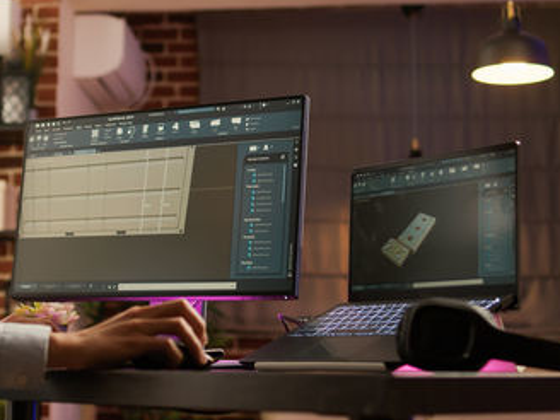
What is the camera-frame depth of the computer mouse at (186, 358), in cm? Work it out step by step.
Opposite edges: (134, 358), (224, 357)
True size parallel to the image plane: about 9.5 cm
Size in pixels = sqrt((224 - 134)^2 + (358 - 357)^2) = 90 px
Focal length: about 950 px
Depth = focal length * true size / size in pixels = 950 * 9.5 / 90 = 100.3 cm
